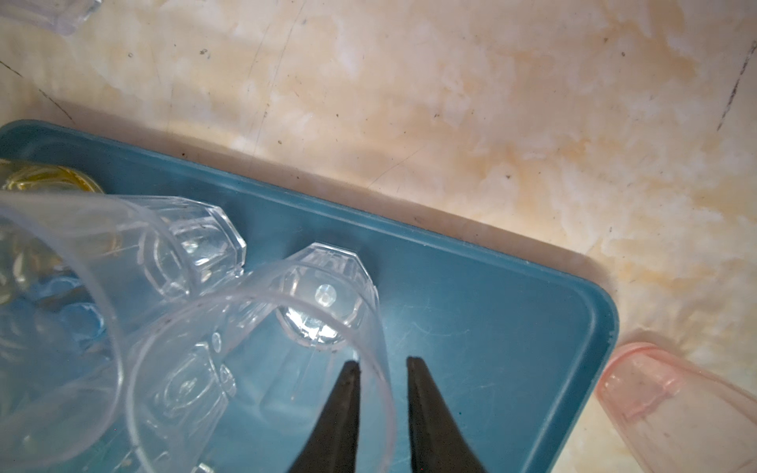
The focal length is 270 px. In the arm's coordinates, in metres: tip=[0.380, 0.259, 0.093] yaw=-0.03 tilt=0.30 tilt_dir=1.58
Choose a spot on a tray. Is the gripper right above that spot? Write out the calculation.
Tray: pixel (511, 327)
Spot straight below the gripper: (383, 297)
Offset right in the picture ≈ 0.084 m
Offset up in the picture ≈ -0.020 m
Picture right, in the arm's axes = (cos(yaw), sin(yaw)) = (cos(-0.03), sin(-0.03)) = (1.000, -0.030)
Picture up, in the arm's axes = (-sin(yaw), cos(yaw)) = (0.030, 1.000)
Move = offset right × picture right + offset up × picture up = 0.084 × (1.000, -0.030) + (-0.020) × (0.030, 1.000) = (0.083, -0.023) m
Target = tip + move = (0.380, 0.259) + (0.083, -0.023) = (0.463, 0.236) m
Distance to move = √(0.083² + (-0.023)²) = 0.086 m
Lined up (within 0.02 m)? 0.086 ≥ 0.02, so no
